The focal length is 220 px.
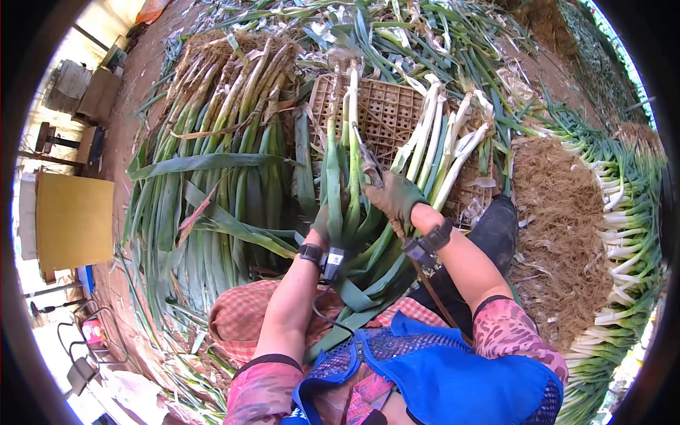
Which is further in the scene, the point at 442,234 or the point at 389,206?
the point at 389,206

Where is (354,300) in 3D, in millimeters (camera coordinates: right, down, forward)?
(20, 167, 423)

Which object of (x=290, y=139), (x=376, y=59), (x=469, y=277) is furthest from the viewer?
(x=376, y=59)

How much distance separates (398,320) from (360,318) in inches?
4.01

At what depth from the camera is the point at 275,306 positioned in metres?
0.341

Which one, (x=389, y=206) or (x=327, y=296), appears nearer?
(x=389, y=206)

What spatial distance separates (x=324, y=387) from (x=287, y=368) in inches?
2.71

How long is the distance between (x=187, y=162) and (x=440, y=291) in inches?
25.50

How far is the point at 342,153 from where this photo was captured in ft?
1.766

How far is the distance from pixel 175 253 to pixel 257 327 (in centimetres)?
33.2

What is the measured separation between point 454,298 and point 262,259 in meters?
0.496

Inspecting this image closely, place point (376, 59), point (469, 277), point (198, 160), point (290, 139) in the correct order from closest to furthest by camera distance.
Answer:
point (469, 277), point (198, 160), point (290, 139), point (376, 59)

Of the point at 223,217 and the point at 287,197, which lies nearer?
the point at 223,217

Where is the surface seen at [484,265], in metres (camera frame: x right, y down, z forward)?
(0.238, 0.081, 0.310)

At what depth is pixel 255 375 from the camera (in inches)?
7.98

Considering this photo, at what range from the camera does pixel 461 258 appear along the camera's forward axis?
0.328m

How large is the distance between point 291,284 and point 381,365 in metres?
0.219

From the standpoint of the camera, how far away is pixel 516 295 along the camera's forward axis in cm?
67.4

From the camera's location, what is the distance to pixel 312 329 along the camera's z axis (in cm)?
39.6

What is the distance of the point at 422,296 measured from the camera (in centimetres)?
44.7

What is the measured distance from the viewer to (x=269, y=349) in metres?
0.280

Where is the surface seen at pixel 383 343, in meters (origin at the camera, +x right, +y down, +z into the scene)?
(0.055, 0.177, 0.269)

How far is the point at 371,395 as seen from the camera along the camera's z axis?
17.5 cm
